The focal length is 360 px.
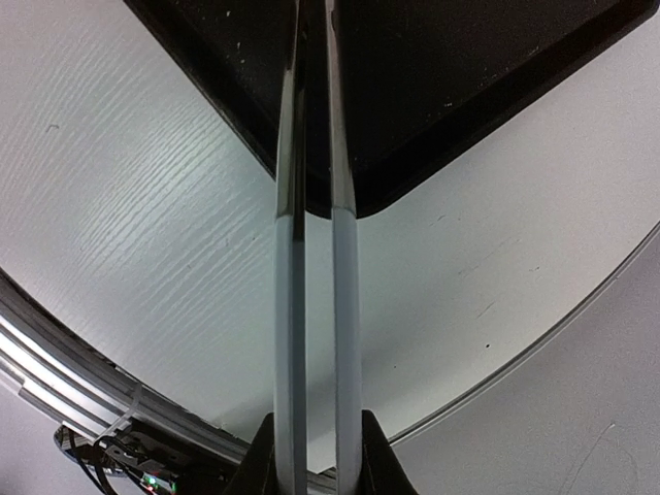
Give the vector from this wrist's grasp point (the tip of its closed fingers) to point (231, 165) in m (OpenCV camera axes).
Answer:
(-0.048, -0.097, 0.090)

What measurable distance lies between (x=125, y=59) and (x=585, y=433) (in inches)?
18.27

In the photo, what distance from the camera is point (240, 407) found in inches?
10.78

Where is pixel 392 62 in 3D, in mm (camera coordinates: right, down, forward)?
(37, -99, 170)

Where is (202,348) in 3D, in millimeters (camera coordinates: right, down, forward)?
(-86, 71, 237)

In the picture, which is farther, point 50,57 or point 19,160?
point 19,160

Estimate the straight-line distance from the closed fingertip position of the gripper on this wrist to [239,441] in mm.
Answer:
260

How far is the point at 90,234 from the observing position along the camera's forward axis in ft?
0.607

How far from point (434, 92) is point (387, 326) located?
16.4 cm

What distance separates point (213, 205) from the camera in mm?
192

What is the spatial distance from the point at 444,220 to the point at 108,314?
236mm

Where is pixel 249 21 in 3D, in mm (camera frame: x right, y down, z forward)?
(-36, -112, 149)

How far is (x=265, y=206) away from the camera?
19.8 centimetres

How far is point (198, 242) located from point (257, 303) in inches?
2.22

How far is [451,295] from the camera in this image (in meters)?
0.252

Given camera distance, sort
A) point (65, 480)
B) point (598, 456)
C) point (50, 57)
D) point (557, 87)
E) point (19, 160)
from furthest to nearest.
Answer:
point (65, 480), point (598, 456), point (557, 87), point (19, 160), point (50, 57)

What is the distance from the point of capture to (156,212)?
187 millimetres

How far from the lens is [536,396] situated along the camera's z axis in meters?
0.309

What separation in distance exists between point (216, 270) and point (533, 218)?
22.7 cm

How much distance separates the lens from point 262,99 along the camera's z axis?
0.169 meters

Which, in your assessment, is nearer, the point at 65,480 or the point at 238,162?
the point at 238,162

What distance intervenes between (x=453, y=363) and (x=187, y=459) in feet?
0.856

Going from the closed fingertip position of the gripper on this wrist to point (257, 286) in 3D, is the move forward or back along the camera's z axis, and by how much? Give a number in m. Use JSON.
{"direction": "forward", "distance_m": 0.127}

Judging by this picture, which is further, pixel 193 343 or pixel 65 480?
pixel 65 480

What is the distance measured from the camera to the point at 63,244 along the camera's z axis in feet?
0.604

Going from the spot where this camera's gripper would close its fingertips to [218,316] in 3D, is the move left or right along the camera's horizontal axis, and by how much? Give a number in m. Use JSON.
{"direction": "left", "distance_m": 0.069}

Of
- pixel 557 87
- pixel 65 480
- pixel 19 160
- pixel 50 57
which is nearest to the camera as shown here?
pixel 50 57
